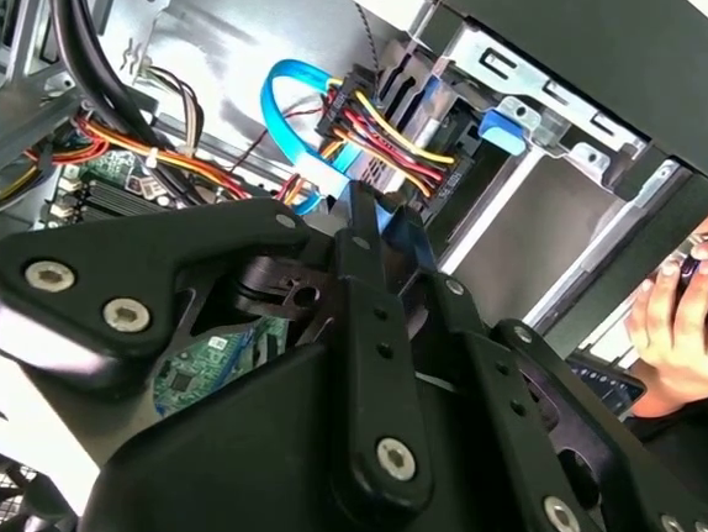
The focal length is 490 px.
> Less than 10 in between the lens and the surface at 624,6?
yes
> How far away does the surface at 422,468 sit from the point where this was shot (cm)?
about 6.6 cm
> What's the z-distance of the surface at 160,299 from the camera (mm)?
about 73 mm
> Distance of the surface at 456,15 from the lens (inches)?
about 5.6 in
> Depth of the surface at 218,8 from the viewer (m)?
about 0.281 m
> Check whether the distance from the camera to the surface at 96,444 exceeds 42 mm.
yes
